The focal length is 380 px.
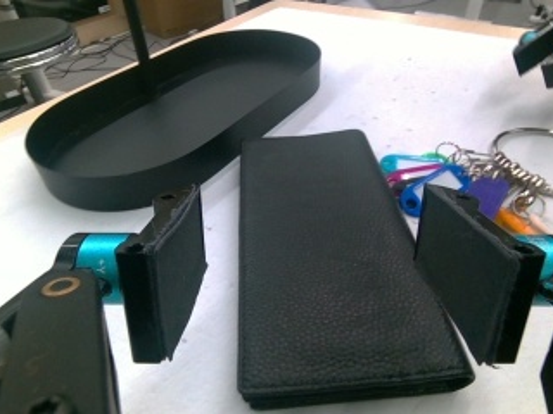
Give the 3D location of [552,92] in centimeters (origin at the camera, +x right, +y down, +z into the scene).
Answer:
(26.3, -11.0, 35.4)

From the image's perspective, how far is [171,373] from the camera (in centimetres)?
17.2

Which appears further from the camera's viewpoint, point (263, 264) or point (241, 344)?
point (263, 264)

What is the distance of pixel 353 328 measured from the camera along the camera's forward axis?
0.166m

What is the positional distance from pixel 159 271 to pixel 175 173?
7.34 inches

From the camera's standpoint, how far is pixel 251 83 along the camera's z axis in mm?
394

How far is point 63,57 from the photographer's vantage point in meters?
0.970

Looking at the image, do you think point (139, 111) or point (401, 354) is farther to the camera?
point (139, 111)

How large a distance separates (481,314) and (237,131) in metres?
0.232

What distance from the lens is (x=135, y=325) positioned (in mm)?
77

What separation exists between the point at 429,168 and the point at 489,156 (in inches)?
2.24

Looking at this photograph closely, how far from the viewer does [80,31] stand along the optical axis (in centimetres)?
241.5

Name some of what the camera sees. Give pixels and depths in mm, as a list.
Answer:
- long black leather wallet (327,259): 195 mm

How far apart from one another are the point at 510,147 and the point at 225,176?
0.222m

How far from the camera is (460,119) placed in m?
0.323

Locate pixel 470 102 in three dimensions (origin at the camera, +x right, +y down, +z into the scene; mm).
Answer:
(181, -97, 346)

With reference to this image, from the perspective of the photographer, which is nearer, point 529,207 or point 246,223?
point 246,223

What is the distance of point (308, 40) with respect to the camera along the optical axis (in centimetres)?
39.9
